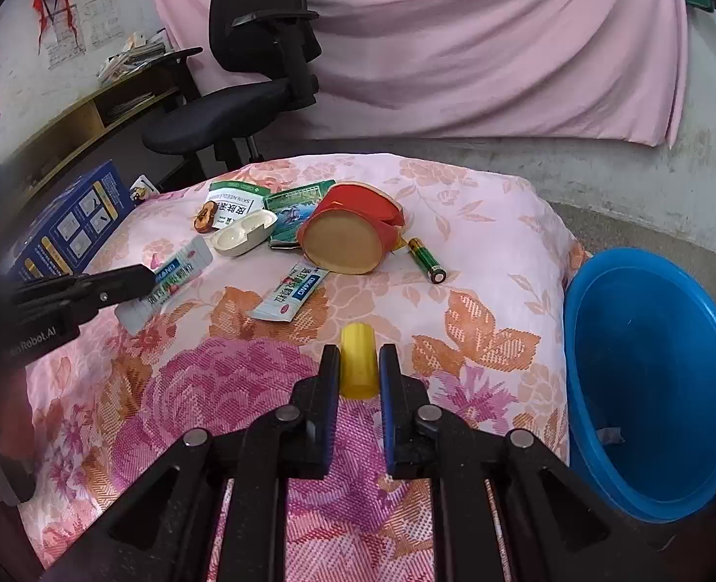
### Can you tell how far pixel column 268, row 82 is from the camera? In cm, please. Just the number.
65.1

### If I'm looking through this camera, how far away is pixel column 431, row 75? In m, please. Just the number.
0.717

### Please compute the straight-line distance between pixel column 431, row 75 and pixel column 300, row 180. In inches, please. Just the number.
29.6

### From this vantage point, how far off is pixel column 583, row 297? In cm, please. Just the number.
20.4

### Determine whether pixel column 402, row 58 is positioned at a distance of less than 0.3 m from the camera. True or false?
false

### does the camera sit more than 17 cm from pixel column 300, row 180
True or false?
true

